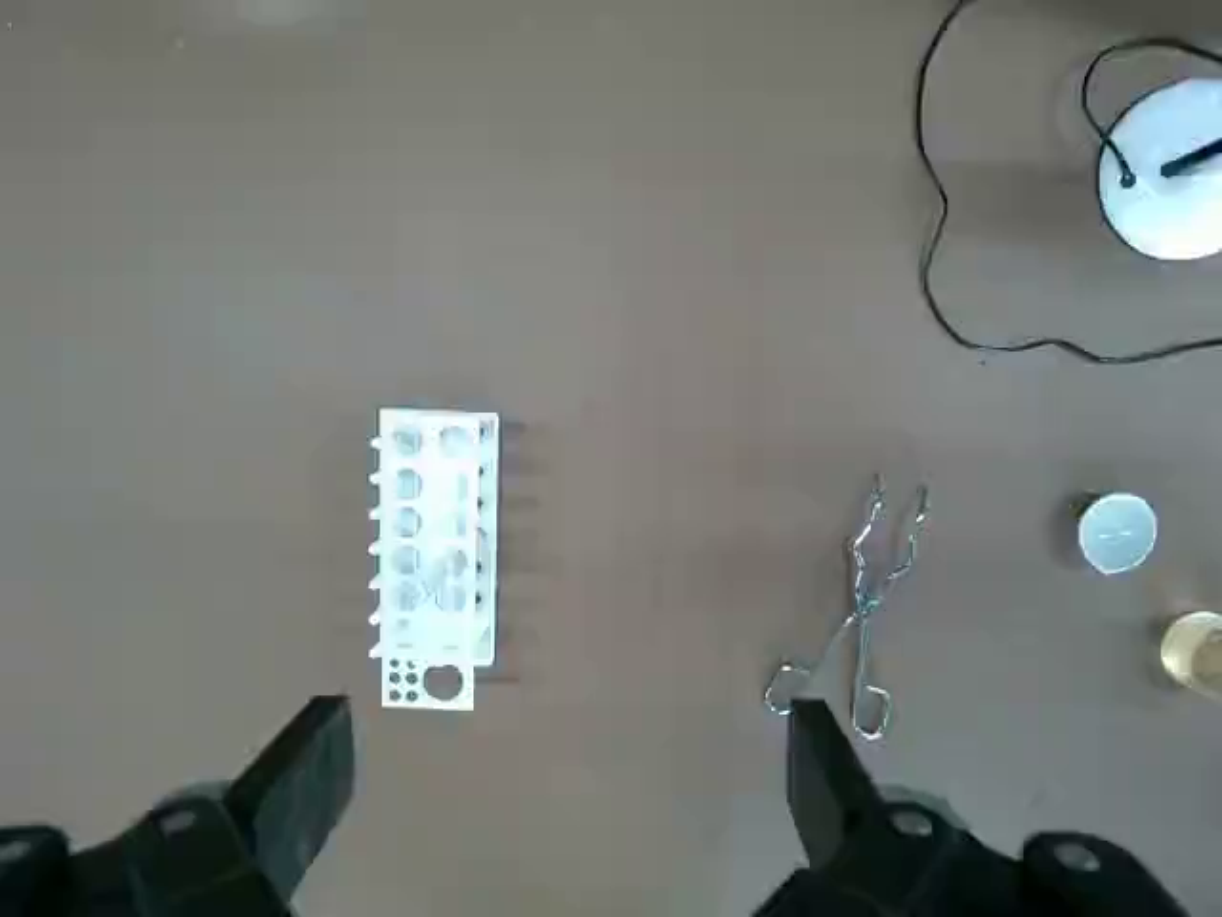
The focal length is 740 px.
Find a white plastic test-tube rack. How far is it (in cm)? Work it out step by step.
Pixel: (438, 562)
Opposite edges: (430, 707), (436, 411)
Size in the image = sqrt((436 - 430)^2 + (707 - 411)^2) = 296 px
Actual size: about 22.2 cm
Distance from the camera = focal length * actual size / size in the image = 740 * 22.2 / 296 = 55.5 cm
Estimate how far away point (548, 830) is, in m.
0.672
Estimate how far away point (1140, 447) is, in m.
0.630
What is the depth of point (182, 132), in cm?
60.5
